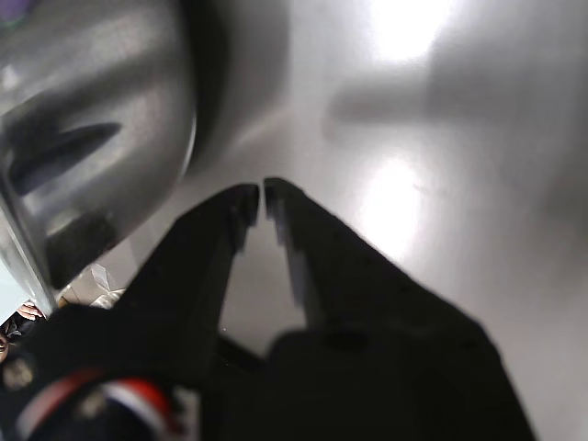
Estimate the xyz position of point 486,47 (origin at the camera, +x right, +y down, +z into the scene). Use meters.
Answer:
(0.058, -0.051, 0.092)

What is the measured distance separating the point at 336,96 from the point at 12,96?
0.343 feet

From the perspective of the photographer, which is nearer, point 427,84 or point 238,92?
point 427,84

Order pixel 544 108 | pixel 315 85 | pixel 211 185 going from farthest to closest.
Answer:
pixel 211 185 > pixel 315 85 > pixel 544 108

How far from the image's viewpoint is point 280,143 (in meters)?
0.16

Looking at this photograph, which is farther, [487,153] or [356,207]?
[356,207]

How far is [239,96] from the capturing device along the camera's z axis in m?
0.15

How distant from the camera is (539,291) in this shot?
0.409 ft

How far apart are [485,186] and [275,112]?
0.08 metres

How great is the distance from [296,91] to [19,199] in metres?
0.10

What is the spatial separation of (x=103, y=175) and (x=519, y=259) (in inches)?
5.85

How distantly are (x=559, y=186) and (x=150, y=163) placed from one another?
0.14 m

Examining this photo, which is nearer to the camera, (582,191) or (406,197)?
(582,191)

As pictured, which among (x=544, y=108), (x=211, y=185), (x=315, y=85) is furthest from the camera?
(x=211, y=185)

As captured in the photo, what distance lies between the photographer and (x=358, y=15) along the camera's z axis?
0.11 m

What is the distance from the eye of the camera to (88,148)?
0.11 metres

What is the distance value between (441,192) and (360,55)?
2.14 inches

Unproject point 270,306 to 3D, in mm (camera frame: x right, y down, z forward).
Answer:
(-8, 49, 231)

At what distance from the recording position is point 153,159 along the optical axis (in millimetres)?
140

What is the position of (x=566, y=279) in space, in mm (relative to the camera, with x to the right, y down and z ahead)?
(105, 21, 114)

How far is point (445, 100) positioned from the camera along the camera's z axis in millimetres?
110

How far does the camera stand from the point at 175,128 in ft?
0.47

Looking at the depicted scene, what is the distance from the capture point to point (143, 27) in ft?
0.37
